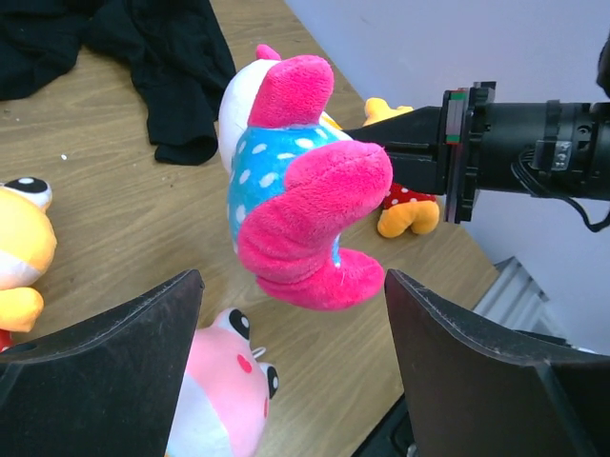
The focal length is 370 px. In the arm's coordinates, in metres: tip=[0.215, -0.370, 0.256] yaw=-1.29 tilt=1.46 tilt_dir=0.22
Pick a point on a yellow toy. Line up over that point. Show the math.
Yellow toy: at (29, 242)
Where the gripper would land: (202, 363)
Gap right in the image ≈ -0.130 m
Gap up in the image ≈ 0.069 m
Image right, in the arm's axes = (cos(yaw), sin(yaw)) = (cos(-1.29), sin(-1.29)) = (0.277, -0.961)
Image up, in the arm's axes = (-sin(yaw), cos(yaw)) = (0.961, 0.277)
Move = gap right × image right + gap up × image up = -0.130 × (0.277, -0.961) + 0.069 × (0.961, 0.277) = (0.030, 0.144) m
Goal = tip + move = (0.215, -0.370) + (0.030, 0.144) = (0.245, -0.226) m
Length of the move = √(0.030² + 0.144²) = 0.147 m
Lined up before moving (within 0.02 m)? 0.147 ≥ 0.02, so no
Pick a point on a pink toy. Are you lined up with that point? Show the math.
Pink toy: at (306, 181)
Where the gripper would land: (202, 363)
Gap right in the image ≈ -0.004 m
Gap up in the image ≈ 0.033 m
Image right, in the arm's axes = (cos(yaw), sin(yaw)) = (cos(-1.29), sin(-1.29)) = (0.277, -0.961)
Image up, in the arm's axes = (-sin(yaw), cos(yaw)) = (0.961, 0.277)
Move = gap right × image right + gap up × image up = -0.004 × (0.277, -0.961) + 0.033 × (0.961, 0.277) = (0.031, 0.013) m
Goal = tip + move = (0.215, -0.370) + (0.031, 0.013) = (0.246, -0.357) m
Length of the move = √(0.031² + 0.013²) = 0.034 m
Lined up (within 0.02 m)? 0.034 ≥ 0.02, so no
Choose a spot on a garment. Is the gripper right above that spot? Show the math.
Garment: at (170, 42)
Where the gripper would land: (202, 363)
Gap right in the image ≈ -0.091 m
Gap up in the image ≈ 0.387 m
Image right, in the arm's axes = (cos(yaw), sin(yaw)) = (cos(-1.29), sin(-1.29)) = (0.277, -0.961)
Image up, in the arm's axes = (-sin(yaw), cos(yaw)) = (0.961, 0.277)
Move = gap right × image right + gap up × image up = -0.091 × (0.277, -0.961) + 0.387 × (0.961, 0.277) = (0.347, 0.195) m
Goal = tip + move = (0.215, -0.370) + (0.347, 0.195) = (0.562, -0.175) m
Length of the move = √(0.347² + 0.195²) = 0.398 m
Lined up (within 0.02 m)? 0.398 ≥ 0.02, so no
